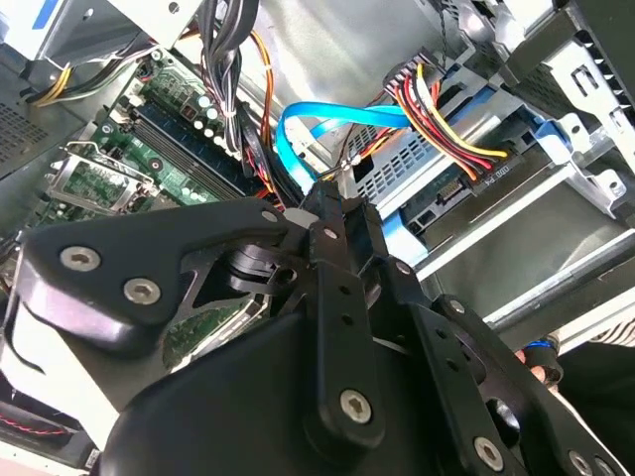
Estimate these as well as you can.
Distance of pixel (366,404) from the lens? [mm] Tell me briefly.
Looks like 64 millimeters.
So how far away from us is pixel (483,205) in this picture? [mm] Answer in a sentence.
I'd say 186 millimeters.
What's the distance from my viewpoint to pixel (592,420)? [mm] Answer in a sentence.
That's 682 millimeters.
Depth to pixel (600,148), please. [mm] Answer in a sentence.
I'd estimate 172 millimeters.
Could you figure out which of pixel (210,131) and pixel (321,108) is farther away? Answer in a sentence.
That would be pixel (210,131).
